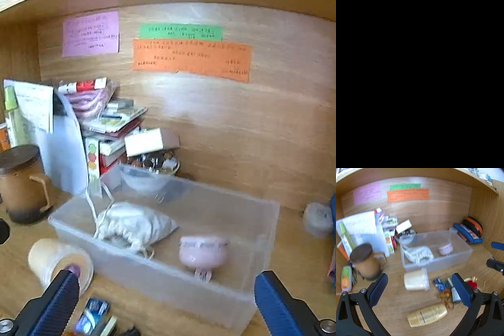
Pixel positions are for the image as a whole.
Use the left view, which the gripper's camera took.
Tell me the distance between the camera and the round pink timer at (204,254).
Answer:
~26.0 centimeters
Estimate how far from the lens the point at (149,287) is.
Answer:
~25.1 centimeters
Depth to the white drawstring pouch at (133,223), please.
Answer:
~30.8 centimeters
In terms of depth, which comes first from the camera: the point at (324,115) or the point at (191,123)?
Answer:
The point at (324,115)
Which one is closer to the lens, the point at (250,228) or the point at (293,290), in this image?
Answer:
The point at (293,290)
